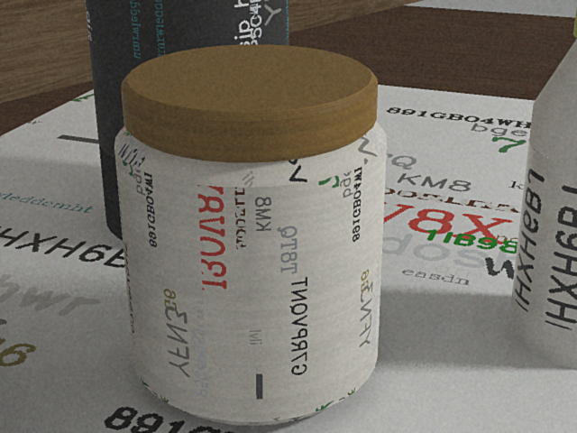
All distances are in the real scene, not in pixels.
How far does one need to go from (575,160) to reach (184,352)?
0.138 m

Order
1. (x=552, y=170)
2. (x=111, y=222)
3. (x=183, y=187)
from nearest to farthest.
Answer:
(x=183, y=187) → (x=552, y=170) → (x=111, y=222)

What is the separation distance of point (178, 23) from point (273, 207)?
0.135m

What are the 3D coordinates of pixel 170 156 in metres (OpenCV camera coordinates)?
(-0.033, -0.017, 0.261)

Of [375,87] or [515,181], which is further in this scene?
[515,181]

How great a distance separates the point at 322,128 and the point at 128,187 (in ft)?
0.203

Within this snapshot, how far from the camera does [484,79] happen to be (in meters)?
3.453

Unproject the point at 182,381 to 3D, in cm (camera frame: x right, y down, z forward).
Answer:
(-3.3, 5.1, 28.5)

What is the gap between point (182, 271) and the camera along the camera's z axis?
0.879 ft

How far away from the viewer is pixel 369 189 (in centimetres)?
27.3

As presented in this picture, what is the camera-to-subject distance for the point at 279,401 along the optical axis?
0.282m

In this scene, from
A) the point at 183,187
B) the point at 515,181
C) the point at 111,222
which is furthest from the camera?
the point at 515,181

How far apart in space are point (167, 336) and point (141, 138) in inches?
2.43

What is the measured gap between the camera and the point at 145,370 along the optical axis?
29.8 centimetres

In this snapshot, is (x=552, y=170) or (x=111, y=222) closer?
(x=552, y=170)

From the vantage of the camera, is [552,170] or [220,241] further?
[552,170]

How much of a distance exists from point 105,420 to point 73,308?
76 millimetres

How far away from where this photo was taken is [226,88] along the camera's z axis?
0.880 feet

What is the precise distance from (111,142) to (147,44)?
2.05 inches

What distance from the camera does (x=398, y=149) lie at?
52.2 centimetres

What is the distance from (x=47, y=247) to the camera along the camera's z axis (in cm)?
40.9

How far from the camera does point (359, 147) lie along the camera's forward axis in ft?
0.885

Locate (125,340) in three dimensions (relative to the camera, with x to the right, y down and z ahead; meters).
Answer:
(-0.060, 0.046, 0.339)
